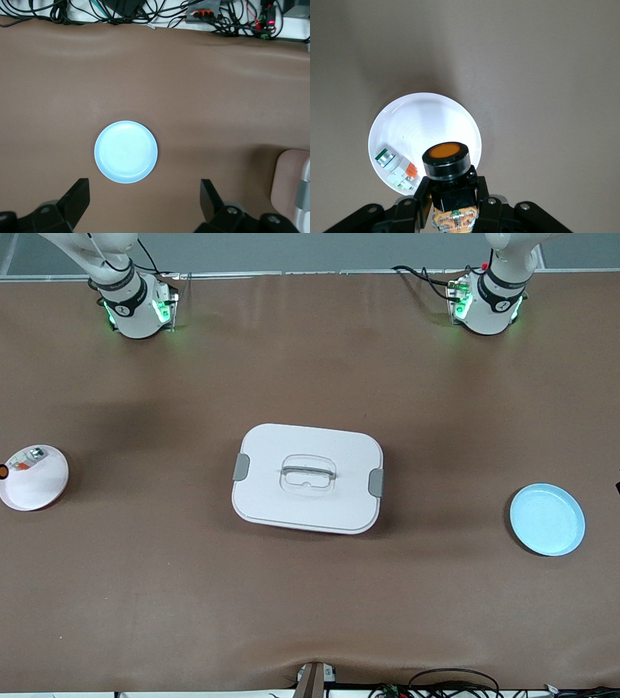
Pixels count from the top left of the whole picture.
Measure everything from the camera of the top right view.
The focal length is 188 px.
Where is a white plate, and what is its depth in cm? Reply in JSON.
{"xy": [431, 121], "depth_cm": 31.4}
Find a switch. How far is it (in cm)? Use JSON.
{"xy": [446, 163], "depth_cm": 12.6}
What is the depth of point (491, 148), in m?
0.34
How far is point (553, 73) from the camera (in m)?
0.32
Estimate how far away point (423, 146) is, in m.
0.32
